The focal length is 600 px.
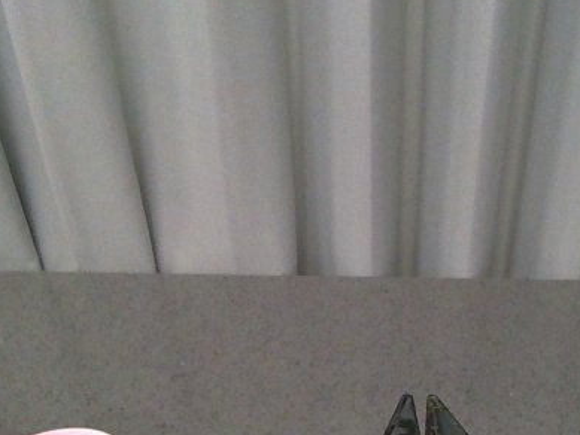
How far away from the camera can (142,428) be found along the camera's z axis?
1.656 ft

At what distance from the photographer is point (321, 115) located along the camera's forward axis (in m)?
0.657

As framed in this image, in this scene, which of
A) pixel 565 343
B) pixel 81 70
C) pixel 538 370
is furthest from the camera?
pixel 81 70

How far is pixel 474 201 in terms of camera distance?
0.670 metres

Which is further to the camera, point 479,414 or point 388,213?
point 388,213

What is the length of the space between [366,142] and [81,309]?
1.207 feet

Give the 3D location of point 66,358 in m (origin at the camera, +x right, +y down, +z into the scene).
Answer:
(-0.221, 0.141, 0.604)

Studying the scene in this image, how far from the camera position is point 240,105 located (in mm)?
639

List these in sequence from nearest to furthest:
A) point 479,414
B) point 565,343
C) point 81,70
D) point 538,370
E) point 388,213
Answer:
point 479,414 < point 538,370 < point 565,343 < point 81,70 < point 388,213

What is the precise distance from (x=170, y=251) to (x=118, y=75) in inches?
8.29

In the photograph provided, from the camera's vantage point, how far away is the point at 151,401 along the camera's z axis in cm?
53.6

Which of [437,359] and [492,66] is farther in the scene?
[492,66]

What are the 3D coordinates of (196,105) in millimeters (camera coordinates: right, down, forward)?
(-96, -116, 645)

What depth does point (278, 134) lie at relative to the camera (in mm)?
660

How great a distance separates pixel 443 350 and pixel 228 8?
393mm

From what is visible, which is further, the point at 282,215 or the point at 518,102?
the point at 282,215

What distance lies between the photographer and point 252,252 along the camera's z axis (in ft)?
2.362

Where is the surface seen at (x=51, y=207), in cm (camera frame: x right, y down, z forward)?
(-27.7, -1.0, 73.0)

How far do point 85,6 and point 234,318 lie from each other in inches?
13.40

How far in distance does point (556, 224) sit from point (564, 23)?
22.3cm

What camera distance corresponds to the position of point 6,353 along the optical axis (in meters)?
0.617

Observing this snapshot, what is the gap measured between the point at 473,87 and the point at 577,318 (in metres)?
0.274

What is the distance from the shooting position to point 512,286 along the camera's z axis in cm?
67.9
